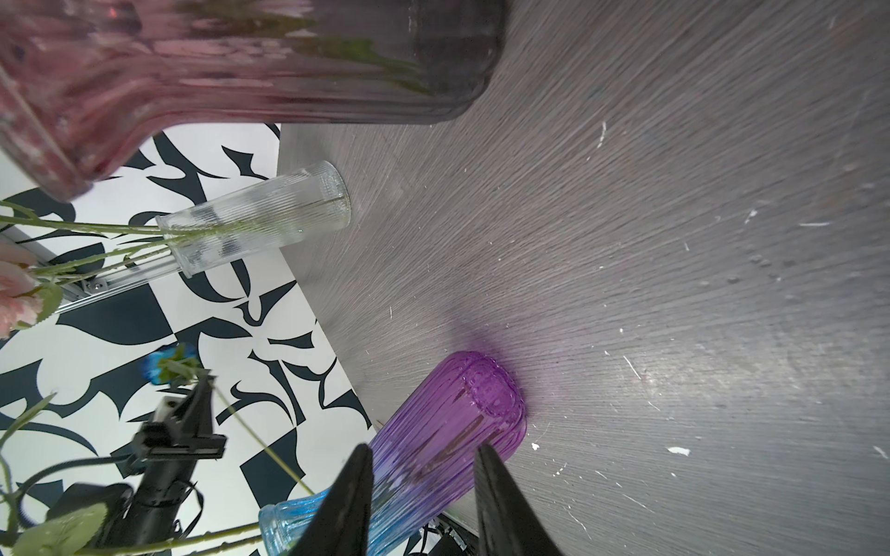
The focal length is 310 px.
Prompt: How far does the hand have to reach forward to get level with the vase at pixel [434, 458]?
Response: The approach depth from the fingertips to the vase at pixel [434, 458] is about 108 mm.

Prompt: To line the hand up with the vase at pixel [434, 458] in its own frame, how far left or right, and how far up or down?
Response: The alignment correction needed for the vase at pixel [434, 458] in the end effector's frame is 9 mm right and 151 mm down.

